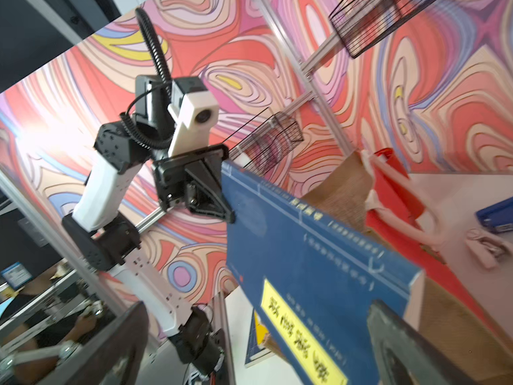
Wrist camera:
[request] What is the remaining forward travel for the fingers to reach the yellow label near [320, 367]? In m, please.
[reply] 0.03
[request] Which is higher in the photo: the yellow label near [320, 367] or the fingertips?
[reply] the fingertips
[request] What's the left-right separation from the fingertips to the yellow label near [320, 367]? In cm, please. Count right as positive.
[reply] 5
